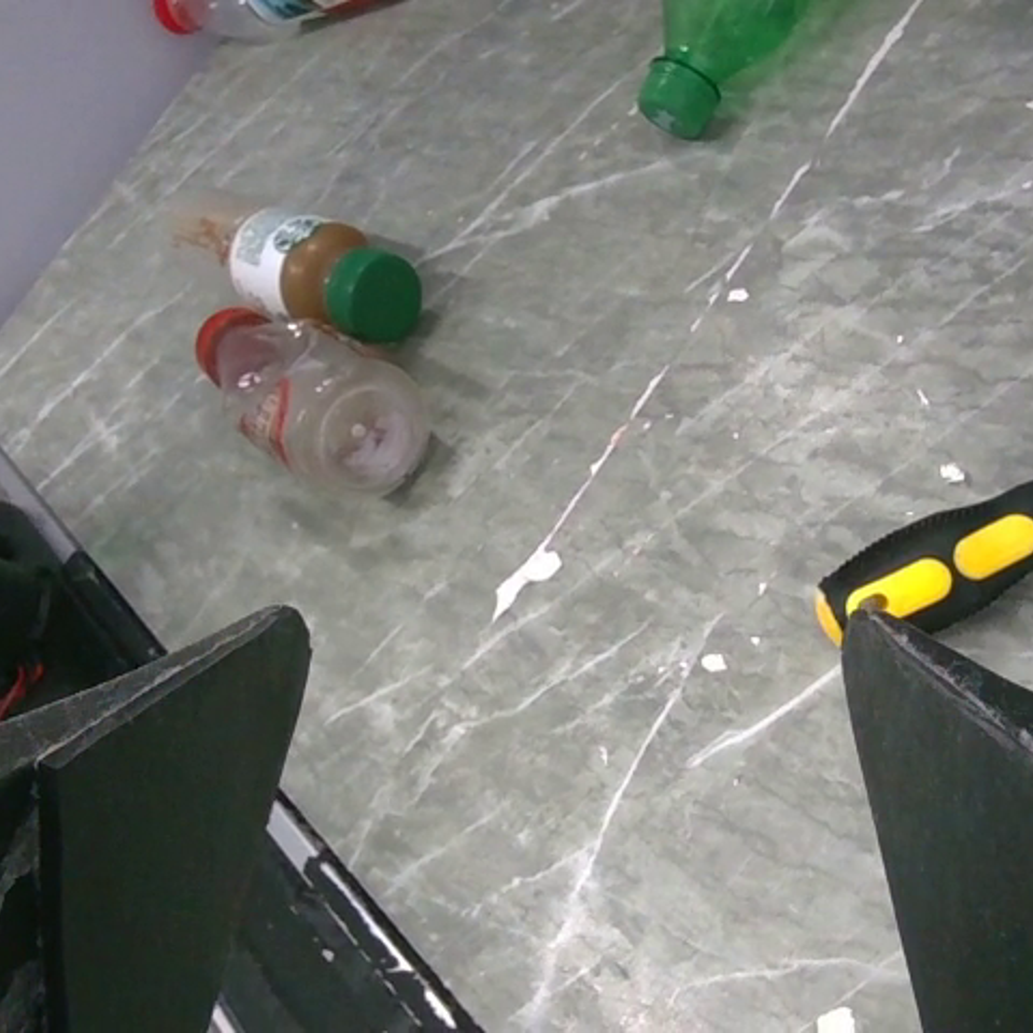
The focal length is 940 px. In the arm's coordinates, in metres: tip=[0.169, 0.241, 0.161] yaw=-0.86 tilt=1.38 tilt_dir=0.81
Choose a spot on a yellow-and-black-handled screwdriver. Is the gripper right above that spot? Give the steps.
Yellow-and-black-handled screwdriver: at (945, 564)
Where the gripper would land: (837, 796)
Offset right in the picture ≈ 0.044 m
Offset up in the picture ≈ 0.052 m
Picture right, in the arm's axes = (cos(yaw), sin(yaw)) = (cos(-0.86), sin(-0.86)) = (0.652, -0.758)
Picture up, in the arm's axes = (-sin(yaw), cos(yaw)) = (0.758, 0.652)
Move = offset right × picture right + offset up × picture up = 0.044 × (0.652, -0.758) + 0.052 × (0.758, 0.652) = (0.068, 0.001) m
New position = tip + move = (0.169, 0.241) + (0.068, 0.001) = (0.237, 0.242) m
Length of the move = √(0.068² + 0.001²) = 0.068 m
Lined up (within 0.02 m)? 0.068 ≥ 0.02, so no
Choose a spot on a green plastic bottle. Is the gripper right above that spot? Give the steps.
Green plastic bottle: at (711, 52)
Where the gripper would land: (837, 796)
Offset right in the picture ≈ -0.009 m
Offset up in the picture ≈ 0.288 m
Picture right, in the arm's axes = (cos(yaw), sin(yaw)) = (cos(-0.86), sin(-0.86)) = (0.652, -0.758)
Picture up, in the arm's axes = (-sin(yaw), cos(yaw)) = (0.758, 0.652)
Move = offset right × picture right + offset up × picture up = -0.009 × (0.652, -0.758) + 0.288 × (0.758, 0.652) = (0.212, 0.195) m
New position = tip + move = (0.169, 0.241) + (0.212, 0.195) = (0.381, 0.436) m
Length of the move = √(0.212² + 0.195²) = 0.288 m
Lined up (within 0.02 m)? 0.288 ≥ 0.02, so no
